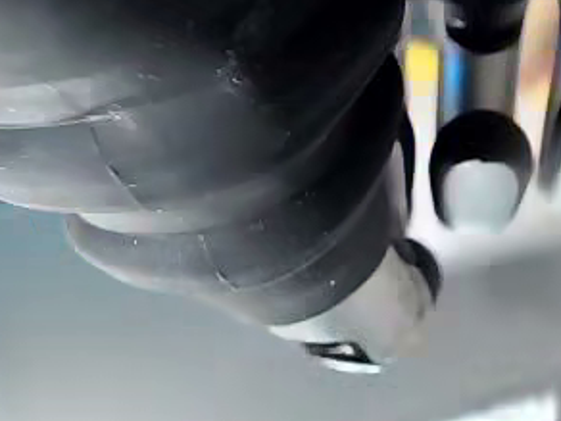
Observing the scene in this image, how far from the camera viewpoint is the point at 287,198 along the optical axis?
2.85 inches

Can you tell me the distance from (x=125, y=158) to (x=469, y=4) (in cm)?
6.7

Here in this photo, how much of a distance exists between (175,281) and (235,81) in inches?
1.35

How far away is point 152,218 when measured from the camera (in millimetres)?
72

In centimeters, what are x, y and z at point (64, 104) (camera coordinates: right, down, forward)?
(-1.9, -1.0, 5.8)

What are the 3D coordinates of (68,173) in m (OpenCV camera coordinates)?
(-0.022, -0.004, 0.067)

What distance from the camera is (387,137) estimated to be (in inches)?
3.15

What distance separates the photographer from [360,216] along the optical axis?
8.1cm

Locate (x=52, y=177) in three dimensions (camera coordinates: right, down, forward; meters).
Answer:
(-0.024, -0.003, 0.067)

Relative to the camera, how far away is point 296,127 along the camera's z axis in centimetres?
6.4

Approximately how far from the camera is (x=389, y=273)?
0.099 metres

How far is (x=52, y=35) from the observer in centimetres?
5.0

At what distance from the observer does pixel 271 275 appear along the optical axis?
8.0cm

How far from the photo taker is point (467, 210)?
0.403 feet
